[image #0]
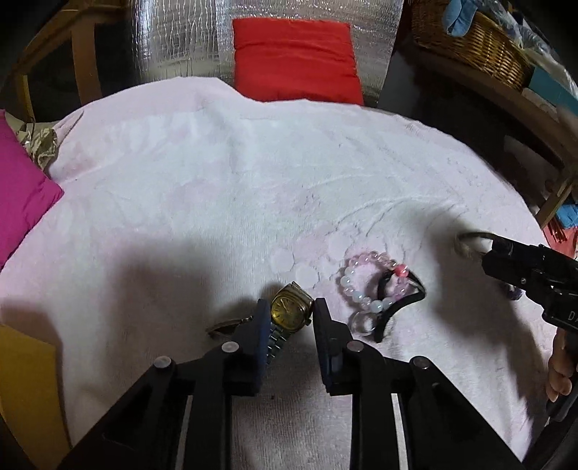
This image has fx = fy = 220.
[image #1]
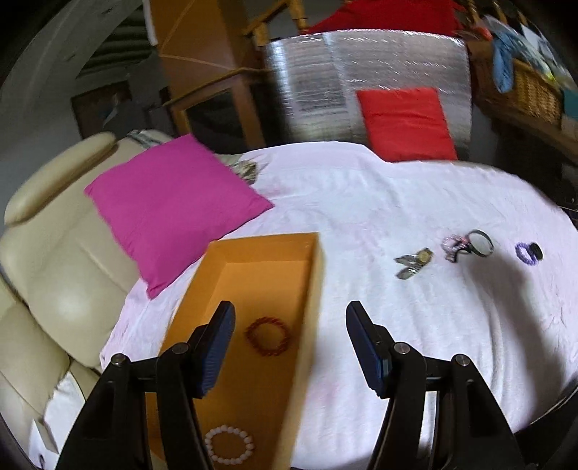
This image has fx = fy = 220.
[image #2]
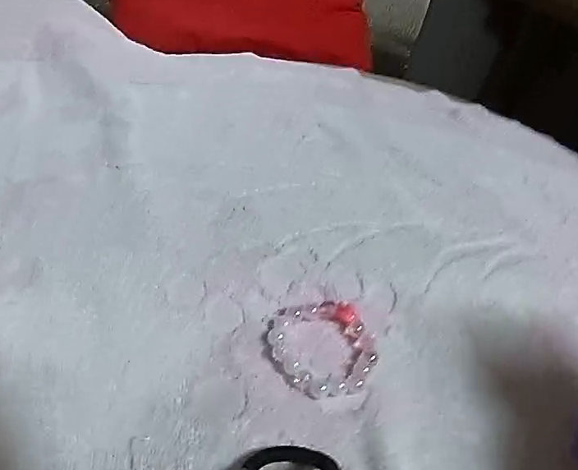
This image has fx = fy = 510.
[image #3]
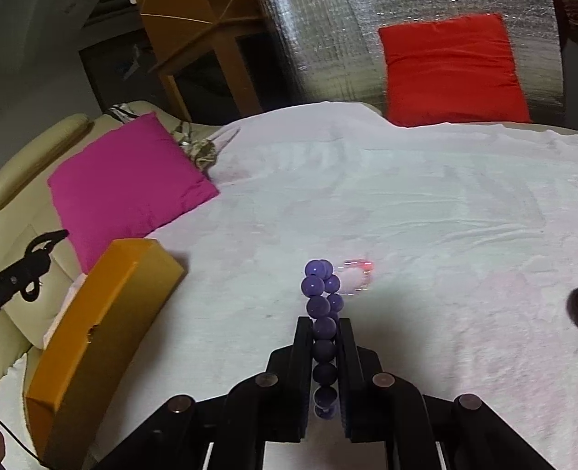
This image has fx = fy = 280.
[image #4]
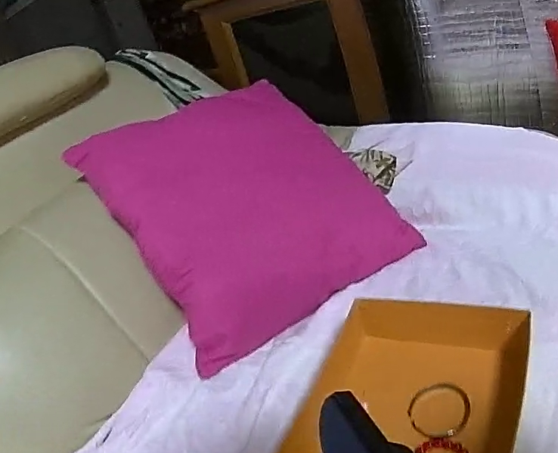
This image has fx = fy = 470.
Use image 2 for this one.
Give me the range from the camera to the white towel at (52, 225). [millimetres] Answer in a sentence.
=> The z-distance from the camera to the white towel at (52, 225) is 235 mm.
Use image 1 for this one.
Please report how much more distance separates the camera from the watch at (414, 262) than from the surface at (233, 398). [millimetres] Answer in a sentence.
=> Measured from the camera, the watch at (414, 262) sits behind the surface at (233, 398) by 92 mm.
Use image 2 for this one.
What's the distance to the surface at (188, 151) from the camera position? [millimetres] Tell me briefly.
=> The surface at (188, 151) sits 322 mm from the camera.
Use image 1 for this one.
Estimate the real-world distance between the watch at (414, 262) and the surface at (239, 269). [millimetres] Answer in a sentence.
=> A string stretched from the watch at (414, 262) to the surface at (239, 269) would measure 309 mm.
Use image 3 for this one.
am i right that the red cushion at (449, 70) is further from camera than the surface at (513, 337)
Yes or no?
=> yes
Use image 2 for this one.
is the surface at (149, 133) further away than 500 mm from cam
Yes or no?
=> no
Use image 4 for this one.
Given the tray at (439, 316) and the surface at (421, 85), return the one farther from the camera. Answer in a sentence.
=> Between the tray at (439, 316) and the surface at (421, 85), the object deeper in the scene is the surface at (421, 85).
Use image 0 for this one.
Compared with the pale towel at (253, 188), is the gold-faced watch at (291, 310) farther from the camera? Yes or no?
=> no
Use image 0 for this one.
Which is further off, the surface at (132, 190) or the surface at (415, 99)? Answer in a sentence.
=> Between the surface at (132, 190) and the surface at (415, 99), the more distant from the lens is the surface at (415, 99).
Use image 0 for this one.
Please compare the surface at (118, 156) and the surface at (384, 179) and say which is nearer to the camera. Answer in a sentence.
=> Of the surface at (118, 156) and the surface at (384, 179), the lower depth value goes to the surface at (384, 179).
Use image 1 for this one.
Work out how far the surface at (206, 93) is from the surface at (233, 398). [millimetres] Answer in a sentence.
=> Taking depth into account, the surface at (206, 93) and the surface at (233, 398) are 1072 mm apart.
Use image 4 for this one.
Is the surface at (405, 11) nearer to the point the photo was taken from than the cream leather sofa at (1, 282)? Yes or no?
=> no
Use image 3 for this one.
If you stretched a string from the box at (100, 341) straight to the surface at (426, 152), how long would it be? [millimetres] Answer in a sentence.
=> The distance of the box at (100, 341) from the surface at (426, 152) is about 548 mm.
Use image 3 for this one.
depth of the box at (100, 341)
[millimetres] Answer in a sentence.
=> The z-distance from the camera to the box at (100, 341) is 264 mm.
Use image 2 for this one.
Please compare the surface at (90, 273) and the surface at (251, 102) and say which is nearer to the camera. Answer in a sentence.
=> Of the surface at (90, 273) and the surface at (251, 102), the one in front from the camera's view is the surface at (90, 273).
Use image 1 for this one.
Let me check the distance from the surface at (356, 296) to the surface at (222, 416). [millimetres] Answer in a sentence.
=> The straight-line distance between the surface at (356, 296) and the surface at (222, 416) is 251 mm.
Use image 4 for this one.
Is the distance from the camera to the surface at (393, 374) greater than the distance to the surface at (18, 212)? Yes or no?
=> no
